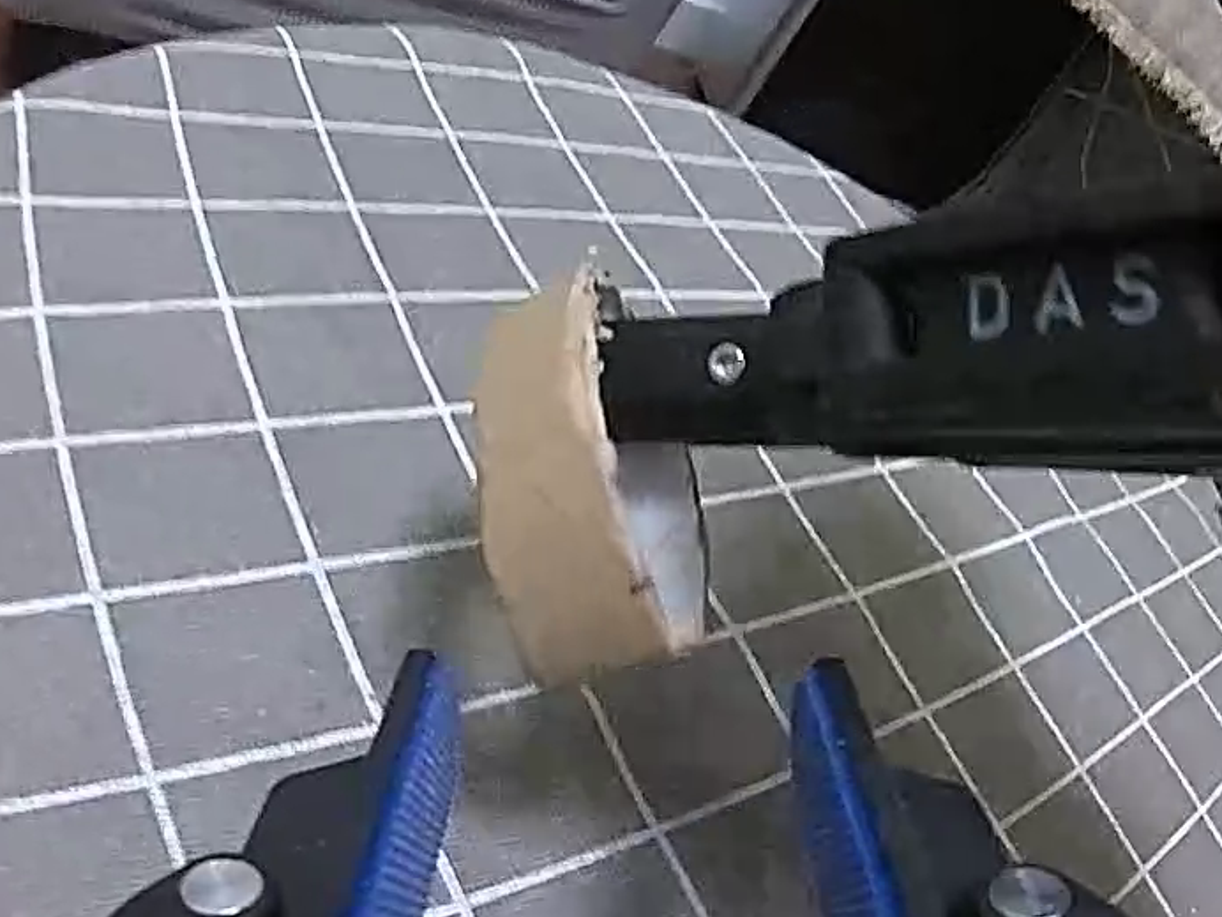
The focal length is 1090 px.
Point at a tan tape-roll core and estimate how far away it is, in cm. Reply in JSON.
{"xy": [590, 525], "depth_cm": 13.4}
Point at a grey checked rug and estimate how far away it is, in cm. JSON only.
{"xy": [60, 509], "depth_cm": 16.6}
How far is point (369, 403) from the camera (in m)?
0.218
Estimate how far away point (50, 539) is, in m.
0.162
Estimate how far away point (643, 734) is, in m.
0.196
